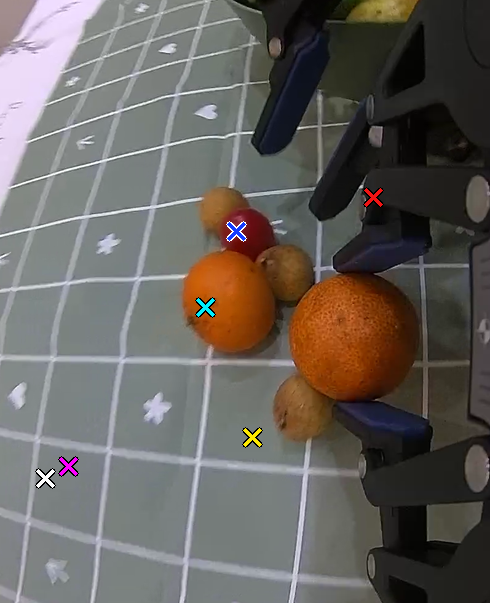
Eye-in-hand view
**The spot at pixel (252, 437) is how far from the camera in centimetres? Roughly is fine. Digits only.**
20

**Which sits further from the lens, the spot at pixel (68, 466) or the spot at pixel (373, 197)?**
spot at pixel (68, 466)

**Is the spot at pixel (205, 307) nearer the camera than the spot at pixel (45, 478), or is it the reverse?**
spot at pixel (205, 307)

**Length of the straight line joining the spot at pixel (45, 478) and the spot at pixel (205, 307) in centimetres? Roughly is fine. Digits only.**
13

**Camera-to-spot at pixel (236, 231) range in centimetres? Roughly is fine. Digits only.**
21

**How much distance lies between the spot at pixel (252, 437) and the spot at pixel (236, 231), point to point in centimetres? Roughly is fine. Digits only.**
9

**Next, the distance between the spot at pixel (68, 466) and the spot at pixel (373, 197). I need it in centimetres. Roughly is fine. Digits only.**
20

